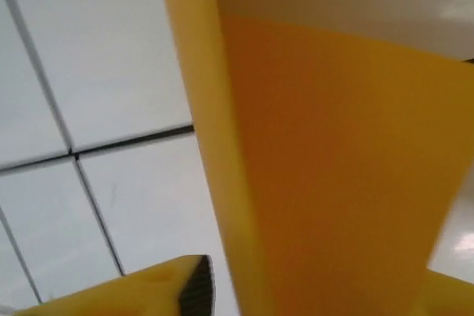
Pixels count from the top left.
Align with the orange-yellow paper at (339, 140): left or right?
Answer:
right
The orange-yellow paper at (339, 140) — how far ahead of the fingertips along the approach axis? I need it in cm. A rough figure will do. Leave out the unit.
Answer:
3
